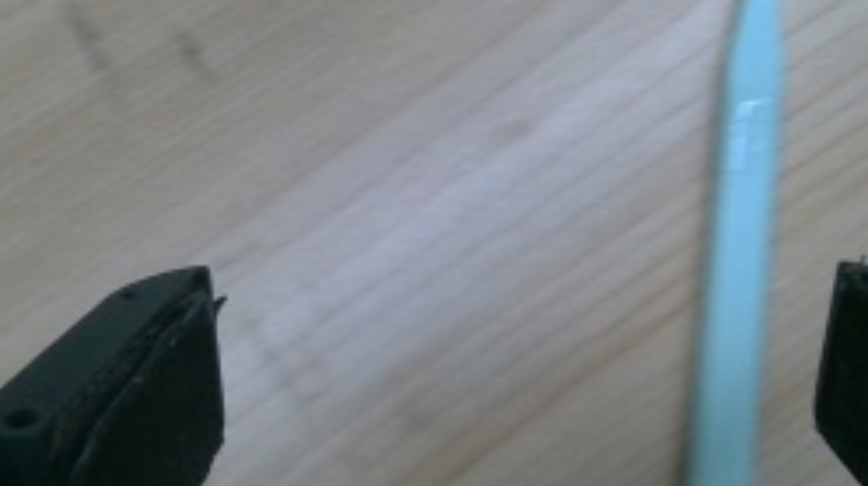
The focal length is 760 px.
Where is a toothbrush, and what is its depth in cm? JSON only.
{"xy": [736, 277], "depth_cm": 16.3}
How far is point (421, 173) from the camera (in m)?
0.175
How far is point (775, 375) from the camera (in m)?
0.163
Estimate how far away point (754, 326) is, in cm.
16.2
